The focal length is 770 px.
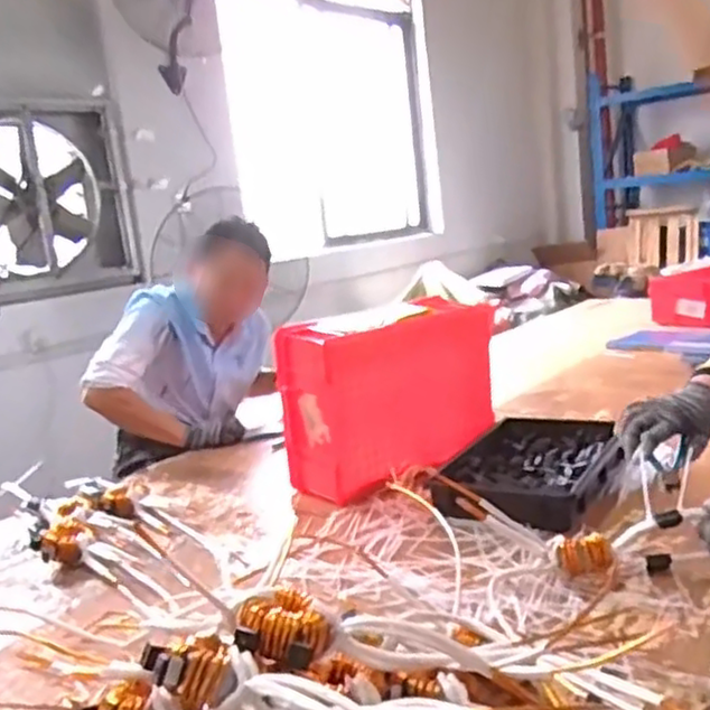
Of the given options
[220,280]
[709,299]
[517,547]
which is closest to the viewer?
[517,547]

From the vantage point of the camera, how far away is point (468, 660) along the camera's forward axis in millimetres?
692

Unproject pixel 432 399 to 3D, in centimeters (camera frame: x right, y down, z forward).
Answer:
(13.2, 7.5, 130.8)

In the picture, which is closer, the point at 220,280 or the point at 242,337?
the point at 220,280

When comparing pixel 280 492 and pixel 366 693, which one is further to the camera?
pixel 280 492

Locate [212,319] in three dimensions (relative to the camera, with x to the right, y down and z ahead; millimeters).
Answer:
(-320, -79, 1741)

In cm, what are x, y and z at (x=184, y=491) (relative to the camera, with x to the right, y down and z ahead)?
(-31.1, 24.8, 141.2)

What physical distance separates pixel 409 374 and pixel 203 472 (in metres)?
0.491

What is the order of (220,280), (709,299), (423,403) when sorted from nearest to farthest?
(423,403), (220,280), (709,299)

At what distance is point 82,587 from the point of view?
1.084 meters

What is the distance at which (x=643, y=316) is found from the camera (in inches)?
107.38

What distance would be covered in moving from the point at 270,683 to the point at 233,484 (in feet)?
2.887

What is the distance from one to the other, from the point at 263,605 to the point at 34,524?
0.800 metres

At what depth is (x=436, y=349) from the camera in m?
1.309

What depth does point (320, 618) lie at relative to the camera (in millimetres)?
636

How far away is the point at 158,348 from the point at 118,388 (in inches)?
6.70

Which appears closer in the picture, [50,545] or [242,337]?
[50,545]

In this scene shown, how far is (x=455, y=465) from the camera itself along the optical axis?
125.7 centimetres

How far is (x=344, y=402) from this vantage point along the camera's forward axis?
1.250 m

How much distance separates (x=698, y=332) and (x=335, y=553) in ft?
5.034

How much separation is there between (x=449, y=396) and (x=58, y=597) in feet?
2.217

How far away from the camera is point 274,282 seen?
9.445ft

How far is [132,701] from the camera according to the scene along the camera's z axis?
2.003 ft
